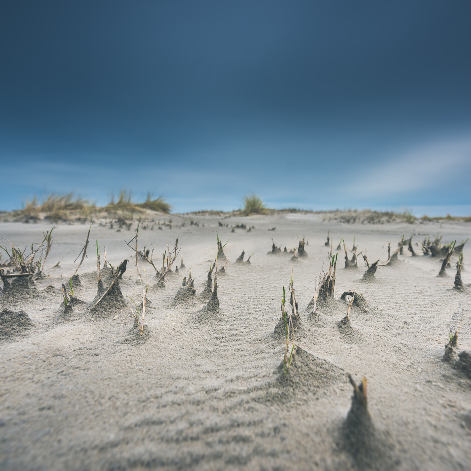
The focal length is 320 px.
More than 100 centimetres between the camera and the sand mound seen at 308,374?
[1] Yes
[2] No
2
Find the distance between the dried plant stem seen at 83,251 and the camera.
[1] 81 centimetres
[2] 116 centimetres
2
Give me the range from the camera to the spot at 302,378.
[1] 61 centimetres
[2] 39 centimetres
1
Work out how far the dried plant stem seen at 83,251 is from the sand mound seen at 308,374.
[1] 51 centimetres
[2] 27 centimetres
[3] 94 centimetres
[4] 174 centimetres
3
